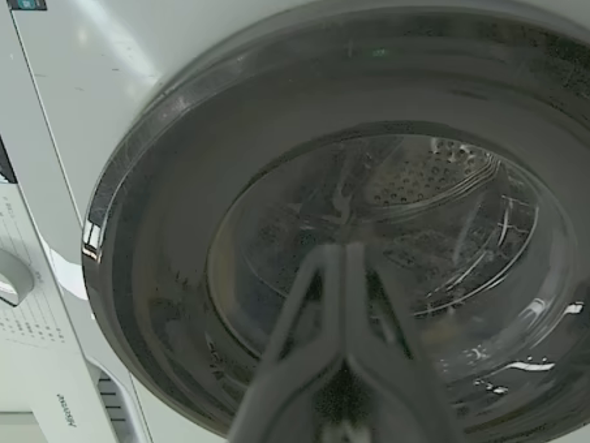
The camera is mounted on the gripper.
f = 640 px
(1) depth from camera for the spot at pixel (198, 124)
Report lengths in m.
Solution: 0.401 meters
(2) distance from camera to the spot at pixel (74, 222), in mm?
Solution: 516 millimeters
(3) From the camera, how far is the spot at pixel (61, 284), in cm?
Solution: 56.2 centimeters
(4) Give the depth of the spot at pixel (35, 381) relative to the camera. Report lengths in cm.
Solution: 65.5 centimeters
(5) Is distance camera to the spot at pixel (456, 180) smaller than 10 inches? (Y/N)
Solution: N
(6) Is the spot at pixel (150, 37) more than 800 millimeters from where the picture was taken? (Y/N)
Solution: N
